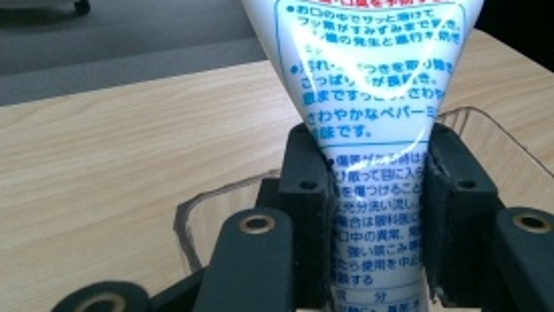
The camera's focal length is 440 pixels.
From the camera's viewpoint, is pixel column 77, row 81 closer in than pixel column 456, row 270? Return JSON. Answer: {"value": false}
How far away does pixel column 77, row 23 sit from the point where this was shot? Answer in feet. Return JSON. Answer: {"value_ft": 5.4}
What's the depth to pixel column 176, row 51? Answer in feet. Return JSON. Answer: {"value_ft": 5.0}
